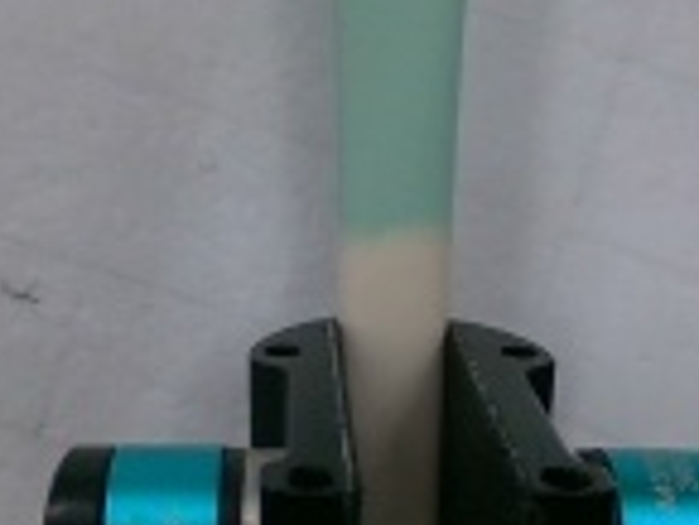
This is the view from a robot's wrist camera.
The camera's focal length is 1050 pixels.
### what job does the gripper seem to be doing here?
gripping a two-tone strip

### Can you estimate how far the point at (633, 7) is from the green stick near (402, 2)? Answer in mm.
32mm.

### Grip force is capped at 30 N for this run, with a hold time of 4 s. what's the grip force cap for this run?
The grip force cap is 30 N.

### Work out how far the green stick near (402, 2) is from the camera's viewpoint. Answer in mm.
100mm.

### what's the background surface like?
pale grey, with faint marks

### does the point at (633, 7) sit further than 200mm away from the lens
Answer yes or no.
No.

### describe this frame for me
Two black gripper jaws with blue cylindrical parts on either side are around a long strip that is green at the top and beige at the bottom, against a pale grey background.

### Need depth of the point at (219, 170) from the camera. Answer in mm.
114mm.

